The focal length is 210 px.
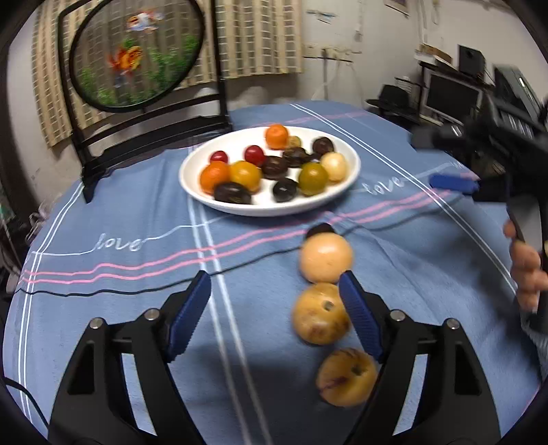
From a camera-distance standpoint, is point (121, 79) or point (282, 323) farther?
point (121, 79)

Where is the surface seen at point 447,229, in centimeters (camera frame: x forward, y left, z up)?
(19.4, -21.3, -1.6)

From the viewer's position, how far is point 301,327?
12.2 centimetres

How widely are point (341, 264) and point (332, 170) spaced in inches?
5.26

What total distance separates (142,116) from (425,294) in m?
0.526

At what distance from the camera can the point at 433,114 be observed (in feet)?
3.424

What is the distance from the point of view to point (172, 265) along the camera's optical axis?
0.190m

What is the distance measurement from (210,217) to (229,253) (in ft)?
0.204

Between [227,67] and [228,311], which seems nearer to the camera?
[228,311]

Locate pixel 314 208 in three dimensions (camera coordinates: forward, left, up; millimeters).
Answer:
(243, -47, 10)

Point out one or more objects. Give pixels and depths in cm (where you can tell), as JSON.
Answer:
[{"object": "black stand", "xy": [137, 58]}, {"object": "white plate", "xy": [192, 177], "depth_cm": 27.8}]

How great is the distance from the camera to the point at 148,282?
6.82 inches

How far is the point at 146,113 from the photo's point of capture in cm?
33.4

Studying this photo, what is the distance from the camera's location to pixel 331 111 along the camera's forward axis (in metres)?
0.509

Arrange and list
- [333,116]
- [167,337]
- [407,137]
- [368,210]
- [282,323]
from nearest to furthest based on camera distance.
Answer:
[167,337] → [282,323] → [368,210] → [407,137] → [333,116]

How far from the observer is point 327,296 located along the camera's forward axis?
13.1 centimetres

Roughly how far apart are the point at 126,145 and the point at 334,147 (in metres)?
0.422

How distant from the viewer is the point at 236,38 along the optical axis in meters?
0.695
